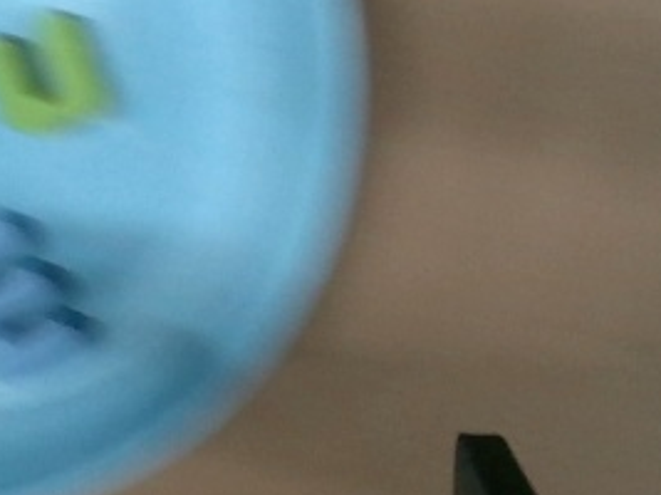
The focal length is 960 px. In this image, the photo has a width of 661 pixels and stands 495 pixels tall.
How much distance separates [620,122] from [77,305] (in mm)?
126

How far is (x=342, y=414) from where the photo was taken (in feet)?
0.765

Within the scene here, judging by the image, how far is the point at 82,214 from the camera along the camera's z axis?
0.213m

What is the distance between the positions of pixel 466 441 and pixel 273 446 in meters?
0.092

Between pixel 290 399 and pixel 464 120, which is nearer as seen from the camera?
pixel 464 120

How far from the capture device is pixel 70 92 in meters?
0.198

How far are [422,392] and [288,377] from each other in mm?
31

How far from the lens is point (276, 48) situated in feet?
0.636

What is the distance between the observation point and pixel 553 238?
0.718ft

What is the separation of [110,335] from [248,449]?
0.148ft

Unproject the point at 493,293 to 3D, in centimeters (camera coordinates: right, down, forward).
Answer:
(3.6, 1.0, 22.3)

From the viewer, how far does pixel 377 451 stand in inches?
9.28

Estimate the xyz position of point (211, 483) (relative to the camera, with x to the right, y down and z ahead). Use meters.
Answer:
(-0.029, 0.057, 0.240)

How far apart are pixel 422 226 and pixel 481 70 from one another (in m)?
0.037

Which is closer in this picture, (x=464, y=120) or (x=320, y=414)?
(x=464, y=120)

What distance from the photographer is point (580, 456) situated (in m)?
0.235

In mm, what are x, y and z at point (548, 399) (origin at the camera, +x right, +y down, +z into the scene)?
(49, 34, 231)

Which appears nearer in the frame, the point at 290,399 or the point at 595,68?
the point at 595,68

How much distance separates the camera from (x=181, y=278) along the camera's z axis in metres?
0.214

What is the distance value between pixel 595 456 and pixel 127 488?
0.111 meters

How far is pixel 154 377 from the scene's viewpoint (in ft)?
0.705
